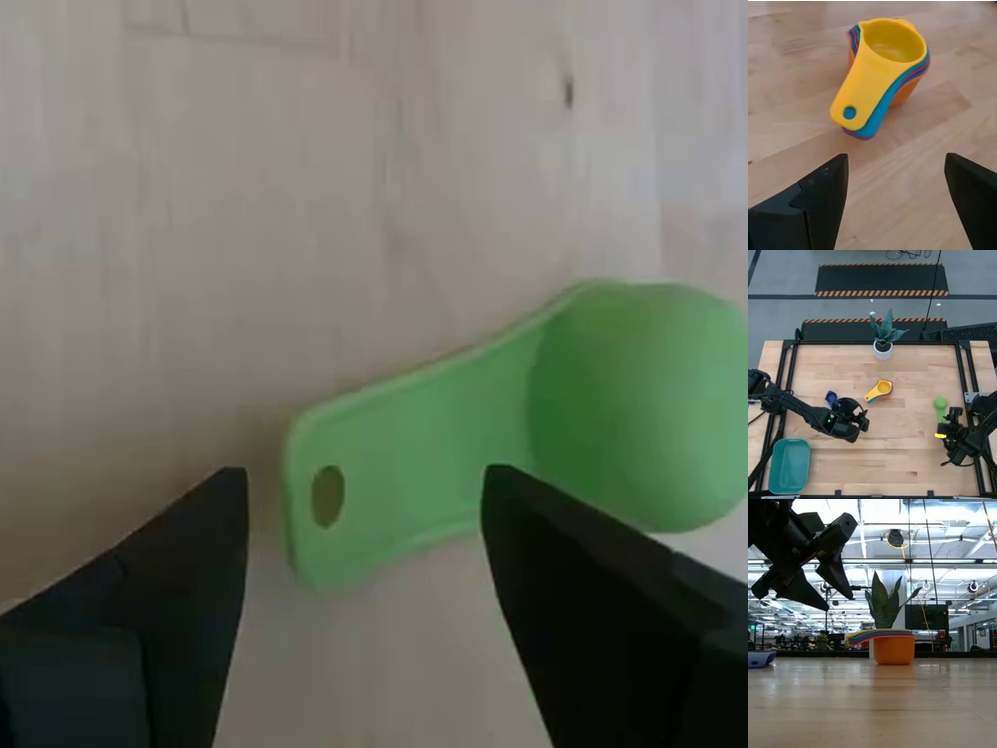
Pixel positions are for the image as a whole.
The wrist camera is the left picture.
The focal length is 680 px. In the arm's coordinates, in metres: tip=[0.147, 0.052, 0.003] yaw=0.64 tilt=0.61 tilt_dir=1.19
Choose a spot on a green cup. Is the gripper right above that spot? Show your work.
Green cup: at (649, 406)
Going straight down, the gripper lands at: (327, 483)
Gap right in the image ~ 0.058 m
Gap up in the image ~ 0.013 m
Image right, in the arm's axes = (cos(yaw), sin(yaw)) = (cos(0.64), sin(0.64)) = (0.802, 0.597)
Image up, in the arm's axes = (-sin(yaw), cos(yaw)) = (-0.597, 0.802)
Move = gap right * image right + gap up * image up = 0.058 * (0.802, 0.597) + 0.013 * (-0.597, 0.802) = (0.039, 0.045) m
Goal = tip + move = (0.147, 0.052) + (0.039, 0.045) = (0.186, 0.097) m
Length of the move = sqrt(0.039**2 + 0.045**2) = 0.060 m
Lined up (within 0.02 m)? 0.060 >= 0.02, so no
